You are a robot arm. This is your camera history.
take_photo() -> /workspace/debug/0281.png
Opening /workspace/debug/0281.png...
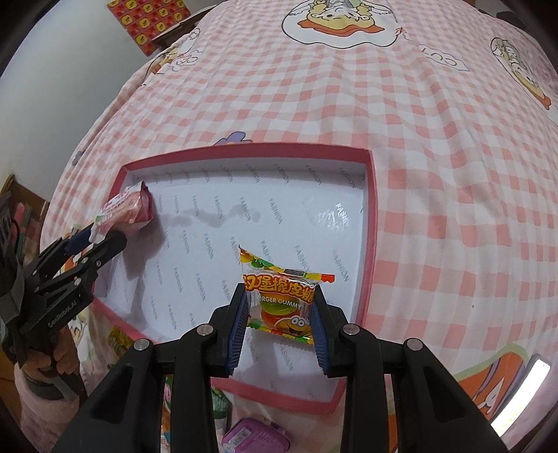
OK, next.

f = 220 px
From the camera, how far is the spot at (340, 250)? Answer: about 14.5 cm
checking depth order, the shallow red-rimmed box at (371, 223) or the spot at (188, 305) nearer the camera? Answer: the shallow red-rimmed box at (371, 223)
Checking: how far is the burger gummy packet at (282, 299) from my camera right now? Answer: about 10.2 cm
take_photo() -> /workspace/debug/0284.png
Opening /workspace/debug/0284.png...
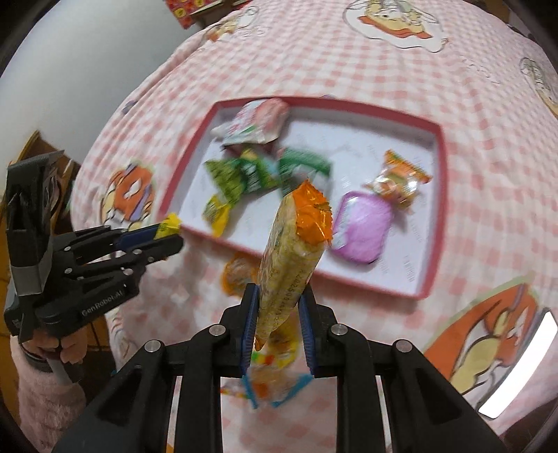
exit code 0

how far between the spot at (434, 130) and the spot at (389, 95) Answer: about 10.0 cm
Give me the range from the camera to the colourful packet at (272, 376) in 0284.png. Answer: about 15.7 cm
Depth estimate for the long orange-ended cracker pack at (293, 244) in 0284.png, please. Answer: about 8.2 cm
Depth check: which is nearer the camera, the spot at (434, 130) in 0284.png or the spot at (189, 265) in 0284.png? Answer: the spot at (434, 130) in 0284.png
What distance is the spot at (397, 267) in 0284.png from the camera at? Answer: about 16.6 cm
